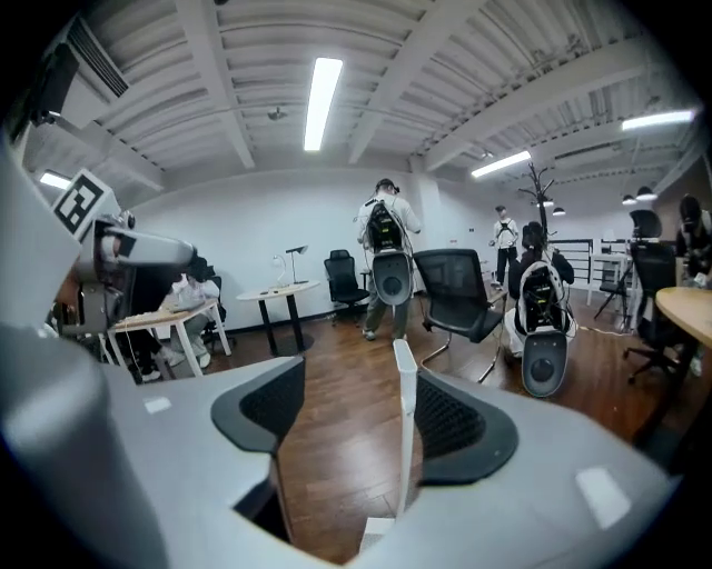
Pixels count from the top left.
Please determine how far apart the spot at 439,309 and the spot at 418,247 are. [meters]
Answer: It comes to 2.35 meters.
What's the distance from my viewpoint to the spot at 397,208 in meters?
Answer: 1.37 meters, roughly.
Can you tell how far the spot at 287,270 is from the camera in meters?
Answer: About 2.52 meters from the camera.
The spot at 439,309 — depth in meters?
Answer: Close to 1.14 meters.
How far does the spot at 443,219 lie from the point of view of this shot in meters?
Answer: Somewhere near 3.40 meters.
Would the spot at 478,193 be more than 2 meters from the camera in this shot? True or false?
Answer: true
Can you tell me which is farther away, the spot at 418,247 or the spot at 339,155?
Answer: That's the spot at 418,247.
